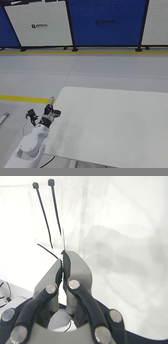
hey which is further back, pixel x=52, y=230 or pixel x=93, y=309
Pixel x=52, y=230
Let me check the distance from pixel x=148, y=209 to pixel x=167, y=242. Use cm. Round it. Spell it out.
Four centimetres
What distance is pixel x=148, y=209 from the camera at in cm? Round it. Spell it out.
Eleven centimetres
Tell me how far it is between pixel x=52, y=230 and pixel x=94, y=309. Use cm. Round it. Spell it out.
Thirteen centimetres
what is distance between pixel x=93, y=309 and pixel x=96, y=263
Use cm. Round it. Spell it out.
Ten centimetres
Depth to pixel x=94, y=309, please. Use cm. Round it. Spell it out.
Seven centimetres
